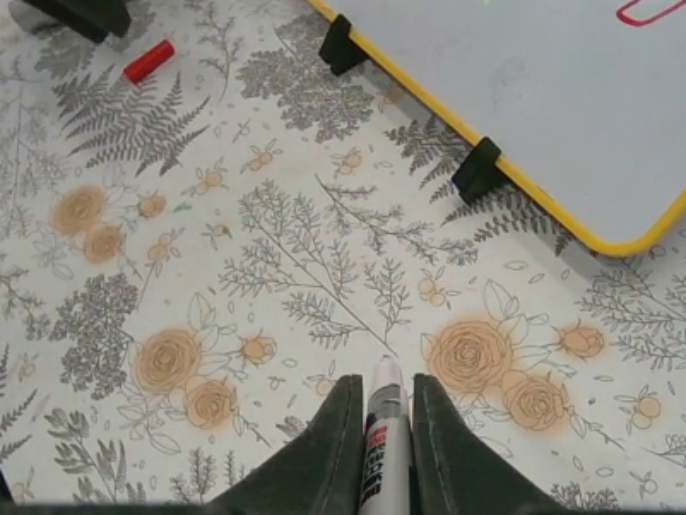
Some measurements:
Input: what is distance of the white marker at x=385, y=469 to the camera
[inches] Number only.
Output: 4.3
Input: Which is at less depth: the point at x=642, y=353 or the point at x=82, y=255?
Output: point at x=642, y=353
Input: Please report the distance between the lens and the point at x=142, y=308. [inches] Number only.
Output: 16.2
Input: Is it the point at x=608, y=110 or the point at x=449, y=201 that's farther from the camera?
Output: point at x=449, y=201
